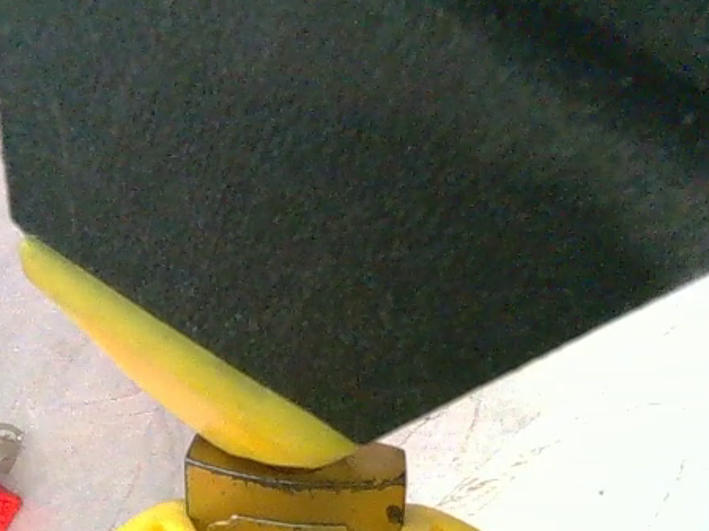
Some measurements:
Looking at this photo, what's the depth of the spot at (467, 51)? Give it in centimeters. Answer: 3.6 centimeters
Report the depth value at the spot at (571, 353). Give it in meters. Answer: 0.233 meters
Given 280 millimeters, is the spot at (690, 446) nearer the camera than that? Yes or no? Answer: yes
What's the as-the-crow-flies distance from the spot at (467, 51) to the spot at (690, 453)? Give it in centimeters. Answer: 21.1 centimeters
